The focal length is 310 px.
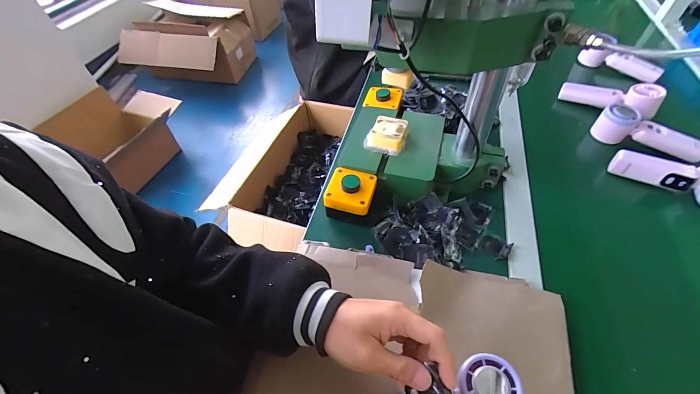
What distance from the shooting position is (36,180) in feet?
0.690

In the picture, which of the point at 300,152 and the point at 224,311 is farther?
the point at 300,152

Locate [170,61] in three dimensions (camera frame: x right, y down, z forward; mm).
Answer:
(-1153, -867, 2011)

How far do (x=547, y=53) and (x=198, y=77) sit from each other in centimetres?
218.5

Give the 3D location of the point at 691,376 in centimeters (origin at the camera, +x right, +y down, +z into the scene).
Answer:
(52.5, 27.6, 48.3)

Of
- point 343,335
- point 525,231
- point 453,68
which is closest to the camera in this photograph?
point 343,335

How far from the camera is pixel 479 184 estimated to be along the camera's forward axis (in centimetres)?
51.6

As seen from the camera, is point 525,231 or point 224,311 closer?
point 224,311

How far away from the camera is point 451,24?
12.17 inches

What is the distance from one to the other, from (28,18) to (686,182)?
230.9cm

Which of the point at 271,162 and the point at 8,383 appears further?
the point at 271,162

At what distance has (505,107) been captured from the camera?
0.655m

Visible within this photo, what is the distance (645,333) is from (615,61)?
57.5cm

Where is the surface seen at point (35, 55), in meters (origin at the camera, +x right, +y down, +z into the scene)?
(-1.471, -0.664, 1.470)

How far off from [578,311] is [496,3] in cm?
57.7

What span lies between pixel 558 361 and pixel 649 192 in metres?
0.376

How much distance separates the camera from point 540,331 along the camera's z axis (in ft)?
1.208

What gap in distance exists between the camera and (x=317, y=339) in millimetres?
302

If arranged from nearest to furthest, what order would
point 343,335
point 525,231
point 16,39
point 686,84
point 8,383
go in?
point 8,383, point 343,335, point 525,231, point 686,84, point 16,39

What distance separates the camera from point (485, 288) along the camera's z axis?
402 millimetres

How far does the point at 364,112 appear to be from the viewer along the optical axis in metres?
0.602

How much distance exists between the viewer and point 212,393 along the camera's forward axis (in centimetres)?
32.1

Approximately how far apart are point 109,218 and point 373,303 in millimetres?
236
